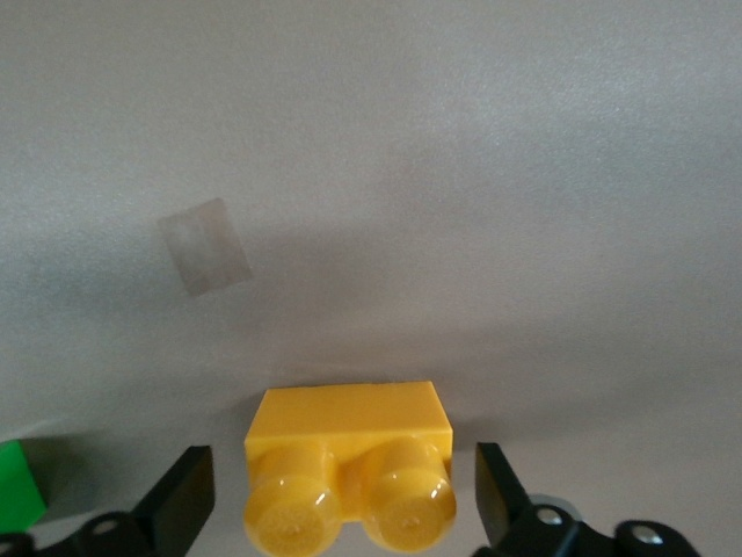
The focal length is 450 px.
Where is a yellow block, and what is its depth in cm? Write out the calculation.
Position in the image: (339, 453)
Edge pixels: (248, 474), (450, 465)
Size in pixels = √((450 - 248)² + (474 - 465)²) = 202 px
Real size ≈ 6.2 cm
Distance from the camera = focal length · real size / size in pixels = 450 · 6.2 / 202 = 13.8 cm
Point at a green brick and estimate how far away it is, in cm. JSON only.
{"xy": [21, 504], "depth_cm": 16.0}
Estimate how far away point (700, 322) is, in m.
0.175
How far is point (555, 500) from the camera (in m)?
0.185
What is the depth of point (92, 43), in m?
0.145
